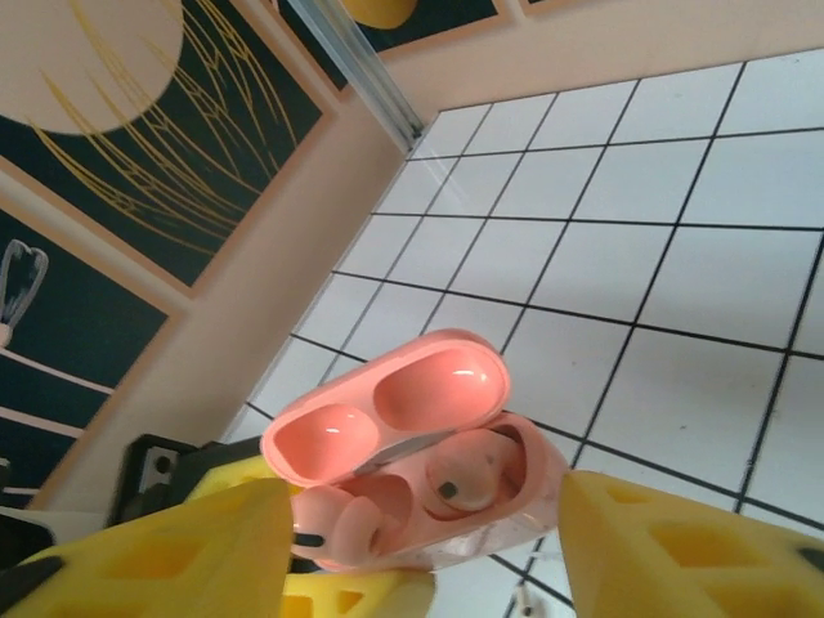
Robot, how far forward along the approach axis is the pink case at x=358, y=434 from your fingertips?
2.2 centimeters.
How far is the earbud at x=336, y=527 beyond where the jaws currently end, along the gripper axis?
0.7 centimeters.
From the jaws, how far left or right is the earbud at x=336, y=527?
Left 1.8 centimeters.
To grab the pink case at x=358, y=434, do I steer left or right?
Left.
